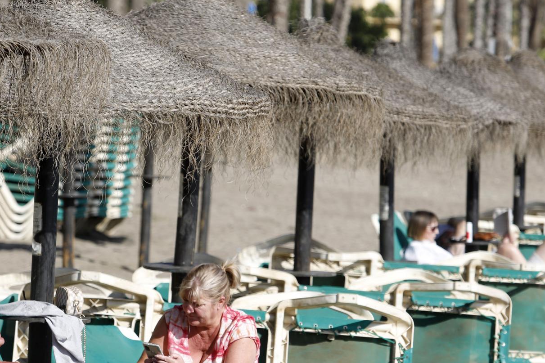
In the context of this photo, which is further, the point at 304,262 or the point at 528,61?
the point at 528,61

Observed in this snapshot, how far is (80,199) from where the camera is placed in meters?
31.6

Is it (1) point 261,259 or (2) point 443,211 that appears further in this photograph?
(2) point 443,211

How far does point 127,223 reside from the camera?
127ft

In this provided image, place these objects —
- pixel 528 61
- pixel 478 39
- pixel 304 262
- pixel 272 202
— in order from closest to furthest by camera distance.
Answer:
pixel 304 262 → pixel 528 61 → pixel 272 202 → pixel 478 39

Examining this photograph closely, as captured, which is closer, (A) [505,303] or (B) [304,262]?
(A) [505,303]

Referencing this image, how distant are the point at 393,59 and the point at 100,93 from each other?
9998mm

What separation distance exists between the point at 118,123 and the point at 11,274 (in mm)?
1654

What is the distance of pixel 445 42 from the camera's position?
65673 mm

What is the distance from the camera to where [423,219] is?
18.2 m

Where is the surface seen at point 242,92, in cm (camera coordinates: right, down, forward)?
(-16, -48, 1183)

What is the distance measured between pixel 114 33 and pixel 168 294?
2.87 m

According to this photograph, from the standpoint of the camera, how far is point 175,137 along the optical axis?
11.3m

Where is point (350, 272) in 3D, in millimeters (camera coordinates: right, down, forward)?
(607, 708, 16893)

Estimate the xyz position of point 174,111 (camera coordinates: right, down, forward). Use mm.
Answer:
(-487, -348, 10850)

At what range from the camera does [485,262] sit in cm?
1633

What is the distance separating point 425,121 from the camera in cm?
1657

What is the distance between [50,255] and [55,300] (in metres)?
0.28

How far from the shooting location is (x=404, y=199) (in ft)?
165

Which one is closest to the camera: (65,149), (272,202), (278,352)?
(65,149)

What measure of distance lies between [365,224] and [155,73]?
30078 mm

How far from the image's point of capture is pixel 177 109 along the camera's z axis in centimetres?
1089

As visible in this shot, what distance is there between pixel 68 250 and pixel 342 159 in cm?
990
